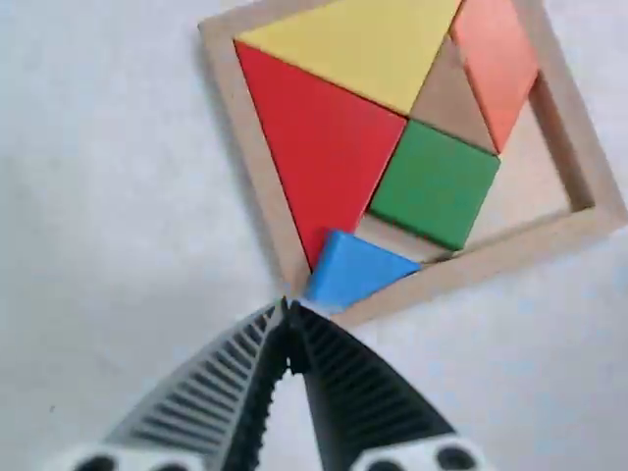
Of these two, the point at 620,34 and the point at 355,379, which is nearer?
the point at 355,379

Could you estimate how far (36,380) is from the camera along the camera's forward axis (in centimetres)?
16.1

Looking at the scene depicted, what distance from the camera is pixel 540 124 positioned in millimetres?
155

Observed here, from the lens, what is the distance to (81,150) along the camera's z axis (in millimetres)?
160

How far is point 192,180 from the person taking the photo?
0.159 m

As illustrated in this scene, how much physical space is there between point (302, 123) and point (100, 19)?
0.083m

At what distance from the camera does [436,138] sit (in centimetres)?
15.0

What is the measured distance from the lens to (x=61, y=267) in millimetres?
161

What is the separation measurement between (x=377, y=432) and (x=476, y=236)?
3.54 inches

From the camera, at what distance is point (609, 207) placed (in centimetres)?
15.1

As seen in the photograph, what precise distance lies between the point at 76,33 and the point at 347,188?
0.112 m

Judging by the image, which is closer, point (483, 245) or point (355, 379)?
point (355, 379)

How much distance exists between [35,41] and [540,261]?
7.68 inches

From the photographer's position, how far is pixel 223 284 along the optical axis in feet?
0.518

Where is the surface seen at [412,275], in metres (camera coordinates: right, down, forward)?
(0.037, 0.015, 0.150)

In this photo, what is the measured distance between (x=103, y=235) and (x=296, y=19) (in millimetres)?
101

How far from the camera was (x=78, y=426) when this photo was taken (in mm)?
160

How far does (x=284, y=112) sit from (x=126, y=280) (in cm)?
8.1

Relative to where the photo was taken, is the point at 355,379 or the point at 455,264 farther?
the point at 455,264

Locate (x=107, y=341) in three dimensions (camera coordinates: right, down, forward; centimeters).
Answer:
(-7.0, 4.0, 16.0)

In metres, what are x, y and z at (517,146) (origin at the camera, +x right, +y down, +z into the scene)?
(0.074, -0.029, 0.155)
